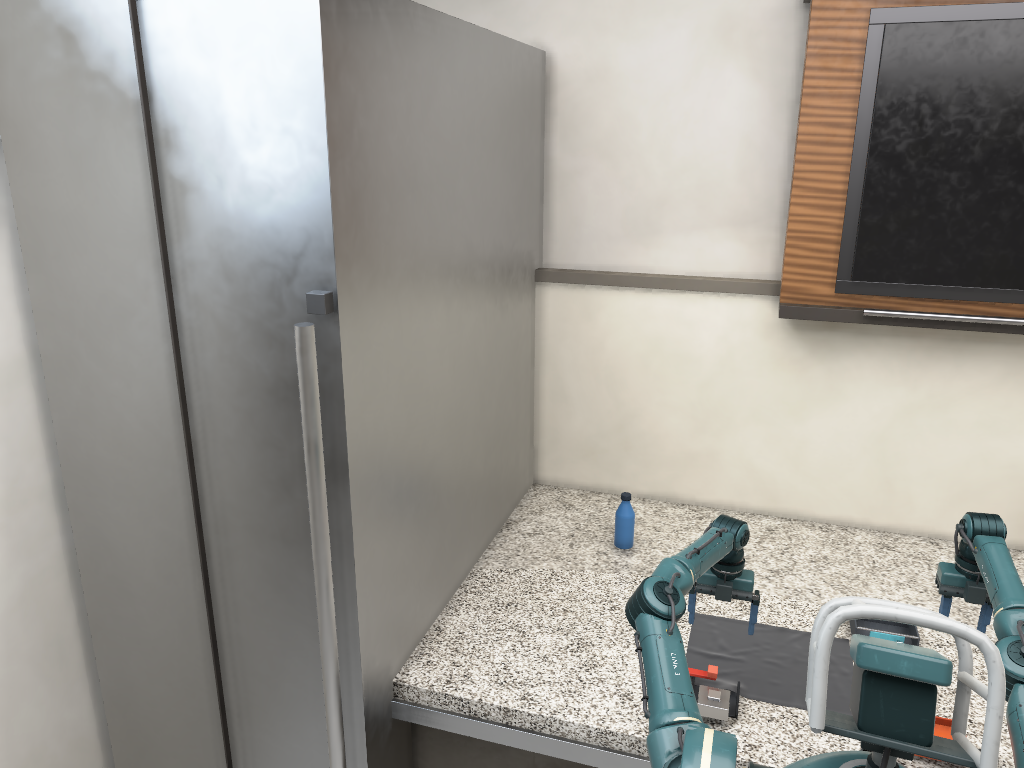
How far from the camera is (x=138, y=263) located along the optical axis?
159.6cm

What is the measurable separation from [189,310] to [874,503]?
2.177m

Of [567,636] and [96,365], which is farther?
[567,636]

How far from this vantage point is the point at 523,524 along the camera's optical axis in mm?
2657

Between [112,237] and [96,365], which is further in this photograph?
[96,365]

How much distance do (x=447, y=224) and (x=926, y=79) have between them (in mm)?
1342

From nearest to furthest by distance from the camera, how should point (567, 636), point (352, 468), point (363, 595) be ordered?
point (352, 468) < point (363, 595) < point (567, 636)

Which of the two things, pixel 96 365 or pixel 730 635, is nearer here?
pixel 96 365

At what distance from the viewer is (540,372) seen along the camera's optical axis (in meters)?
2.836

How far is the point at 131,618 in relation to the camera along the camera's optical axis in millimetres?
1904

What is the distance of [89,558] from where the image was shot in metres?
1.890

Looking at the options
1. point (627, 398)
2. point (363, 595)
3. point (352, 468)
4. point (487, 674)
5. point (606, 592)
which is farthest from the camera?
point (627, 398)

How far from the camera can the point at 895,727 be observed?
936 mm

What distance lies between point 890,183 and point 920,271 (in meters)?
0.265

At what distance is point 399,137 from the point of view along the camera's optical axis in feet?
5.428

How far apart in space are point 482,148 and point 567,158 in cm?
62.6

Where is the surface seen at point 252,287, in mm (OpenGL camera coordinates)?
(-504, 187, -1528)

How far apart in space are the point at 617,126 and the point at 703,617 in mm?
1563

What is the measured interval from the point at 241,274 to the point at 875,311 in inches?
68.01

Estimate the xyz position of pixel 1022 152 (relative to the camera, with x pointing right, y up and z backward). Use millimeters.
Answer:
(1350, 612, -2081)

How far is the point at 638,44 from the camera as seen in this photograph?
2506 mm

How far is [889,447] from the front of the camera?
2535 millimetres

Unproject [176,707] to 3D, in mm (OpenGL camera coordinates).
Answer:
(-830, -800, -1946)
